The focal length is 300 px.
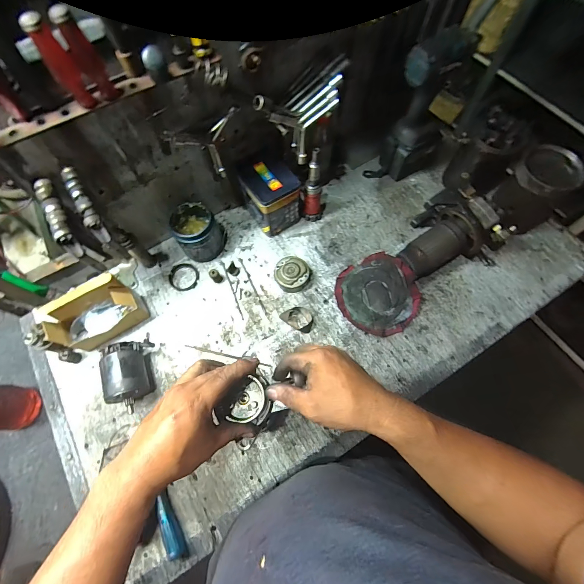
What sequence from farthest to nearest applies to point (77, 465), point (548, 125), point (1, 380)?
1. point (548, 125)
2. point (1, 380)
3. point (77, 465)

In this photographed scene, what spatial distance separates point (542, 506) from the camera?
28.3 cm

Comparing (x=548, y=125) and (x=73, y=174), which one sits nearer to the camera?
(x=73, y=174)

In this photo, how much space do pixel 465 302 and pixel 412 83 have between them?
43.3 cm

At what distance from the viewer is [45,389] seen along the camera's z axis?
0.602 metres

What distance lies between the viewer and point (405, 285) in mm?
617

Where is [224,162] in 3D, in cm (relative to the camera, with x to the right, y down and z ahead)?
(-14.0, -26.9, 63.4)

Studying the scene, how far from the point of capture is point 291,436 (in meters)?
0.552

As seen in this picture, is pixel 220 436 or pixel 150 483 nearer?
pixel 150 483

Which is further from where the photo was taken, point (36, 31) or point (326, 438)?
point (326, 438)

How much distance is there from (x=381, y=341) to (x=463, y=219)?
0.285 metres

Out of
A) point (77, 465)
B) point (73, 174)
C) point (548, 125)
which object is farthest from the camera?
point (548, 125)

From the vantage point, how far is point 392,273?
0.615 m

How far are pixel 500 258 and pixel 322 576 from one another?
2.250 ft

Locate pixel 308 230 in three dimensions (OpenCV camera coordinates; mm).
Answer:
(39, -143, 710)

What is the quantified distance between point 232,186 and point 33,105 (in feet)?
1.150

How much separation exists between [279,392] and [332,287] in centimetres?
33.7

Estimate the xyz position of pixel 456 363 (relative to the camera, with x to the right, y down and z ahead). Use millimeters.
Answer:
(324, 141, 597)

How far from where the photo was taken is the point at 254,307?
643 millimetres

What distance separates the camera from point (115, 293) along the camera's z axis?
57.1 centimetres

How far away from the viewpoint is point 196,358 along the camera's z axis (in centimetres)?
60.5

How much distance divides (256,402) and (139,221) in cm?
46.5

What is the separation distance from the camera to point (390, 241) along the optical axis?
2.270 feet
